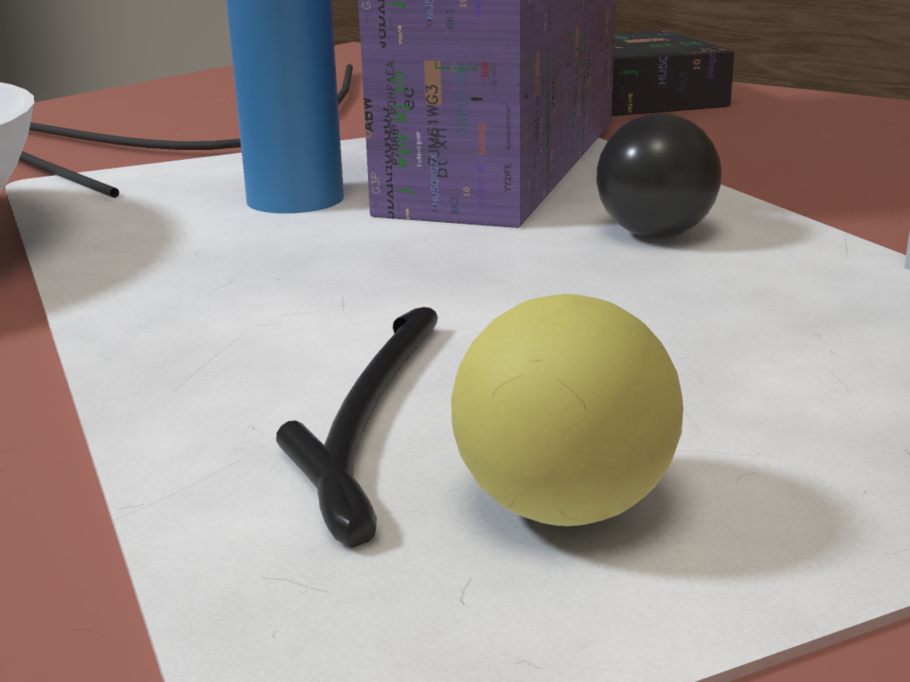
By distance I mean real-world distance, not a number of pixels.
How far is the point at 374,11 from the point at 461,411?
208mm

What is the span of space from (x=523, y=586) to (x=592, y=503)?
0.019 metres

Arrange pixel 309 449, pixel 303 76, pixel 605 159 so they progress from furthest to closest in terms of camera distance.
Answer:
pixel 303 76, pixel 605 159, pixel 309 449

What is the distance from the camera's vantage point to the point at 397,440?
245mm

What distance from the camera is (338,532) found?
0.673ft

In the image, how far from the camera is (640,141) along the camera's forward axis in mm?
348

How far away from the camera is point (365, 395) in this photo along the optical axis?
25.2 centimetres

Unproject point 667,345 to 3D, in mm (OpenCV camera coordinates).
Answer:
(55, 1, 289)

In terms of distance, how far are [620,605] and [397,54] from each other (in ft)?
0.766

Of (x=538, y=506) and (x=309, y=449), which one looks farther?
(x=309, y=449)

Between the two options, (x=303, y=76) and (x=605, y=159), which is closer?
(x=605, y=159)

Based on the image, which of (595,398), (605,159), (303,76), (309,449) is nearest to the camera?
(595,398)

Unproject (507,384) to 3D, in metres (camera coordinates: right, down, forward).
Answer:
(0.009, 0.008, 0.192)

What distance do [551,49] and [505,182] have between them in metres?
0.057

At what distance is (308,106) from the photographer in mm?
392

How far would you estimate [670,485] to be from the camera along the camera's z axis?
0.739 ft

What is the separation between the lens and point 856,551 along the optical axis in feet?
0.665

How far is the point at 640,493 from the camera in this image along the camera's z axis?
20.0 cm

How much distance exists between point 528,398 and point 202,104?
0.460m

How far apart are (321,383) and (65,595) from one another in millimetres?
89

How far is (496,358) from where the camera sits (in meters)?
0.196

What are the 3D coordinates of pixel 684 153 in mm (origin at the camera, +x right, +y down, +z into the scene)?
(70, -58, 346)
